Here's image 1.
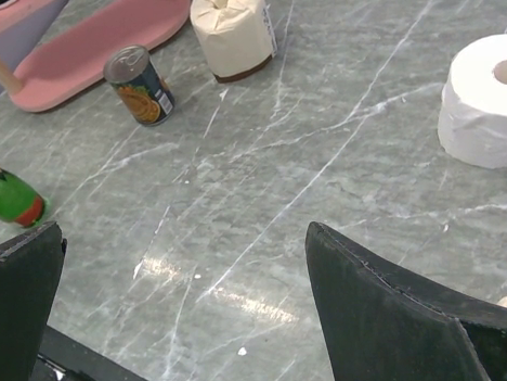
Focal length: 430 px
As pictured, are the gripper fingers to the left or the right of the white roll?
left
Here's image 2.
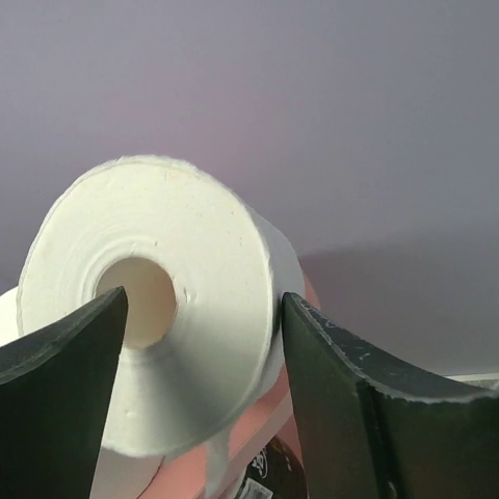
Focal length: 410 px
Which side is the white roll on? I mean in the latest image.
left
